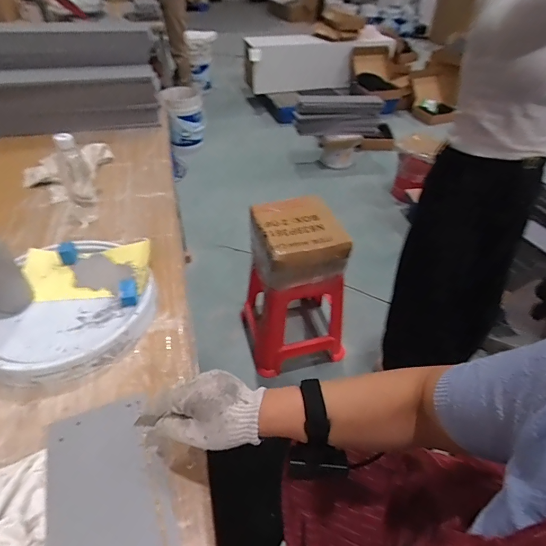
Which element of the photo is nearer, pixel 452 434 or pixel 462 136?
pixel 452 434

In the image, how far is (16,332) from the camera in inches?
23.45

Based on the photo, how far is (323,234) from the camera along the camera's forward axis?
1177mm

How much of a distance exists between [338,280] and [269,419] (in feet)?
2.86

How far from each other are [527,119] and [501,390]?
2.480 feet

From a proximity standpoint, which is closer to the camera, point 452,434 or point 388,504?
point 452,434

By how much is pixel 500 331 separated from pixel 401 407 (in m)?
1.38

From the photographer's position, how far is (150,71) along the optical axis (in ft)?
4.26

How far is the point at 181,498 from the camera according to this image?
1.447ft

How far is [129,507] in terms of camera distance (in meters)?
0.49

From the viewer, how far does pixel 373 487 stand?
492 millimetres

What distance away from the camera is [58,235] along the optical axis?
81.1 cm

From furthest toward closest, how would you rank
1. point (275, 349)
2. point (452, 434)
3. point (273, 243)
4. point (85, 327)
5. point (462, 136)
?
1. point (275, 349)
2. point (273, 243)
3. point (462, 136)
4. point (85, 327)
5. point (452, 434)

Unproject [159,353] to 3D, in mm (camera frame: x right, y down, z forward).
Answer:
(-176, 125, 582)

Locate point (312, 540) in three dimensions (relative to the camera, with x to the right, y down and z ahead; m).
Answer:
(0.050, 0.336, 0.469)

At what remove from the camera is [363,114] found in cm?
253.9

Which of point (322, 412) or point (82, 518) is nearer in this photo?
point (322, 412)

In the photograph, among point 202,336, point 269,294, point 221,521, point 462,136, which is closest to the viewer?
point 221,521

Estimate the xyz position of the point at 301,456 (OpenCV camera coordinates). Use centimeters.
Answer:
(3.3, 21.5, 43.9)

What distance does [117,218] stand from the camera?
0.88 metres

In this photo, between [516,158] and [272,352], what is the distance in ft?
3.14

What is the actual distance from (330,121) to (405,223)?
3.081 ft

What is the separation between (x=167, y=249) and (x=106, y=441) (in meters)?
0.38
